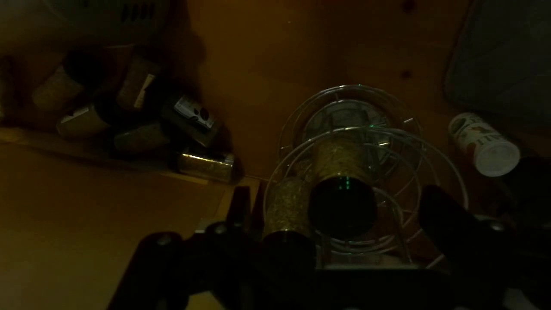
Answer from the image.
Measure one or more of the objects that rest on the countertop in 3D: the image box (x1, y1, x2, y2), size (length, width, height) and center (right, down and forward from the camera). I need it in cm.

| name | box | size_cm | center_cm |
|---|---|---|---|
| white cylindrical container | [448, 113, 520, 177] | [4.1, 4.0, 9.3] | [23.4, -1.8, 36.8] |

